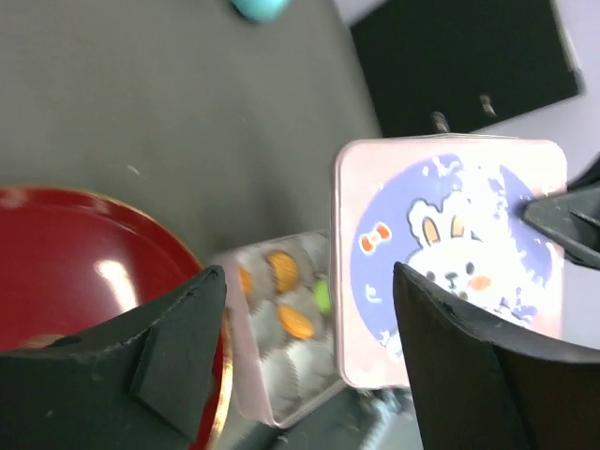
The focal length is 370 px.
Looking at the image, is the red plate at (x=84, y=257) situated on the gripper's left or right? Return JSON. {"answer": "left"}
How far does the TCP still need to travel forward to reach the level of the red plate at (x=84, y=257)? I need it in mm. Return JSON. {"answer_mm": 98}
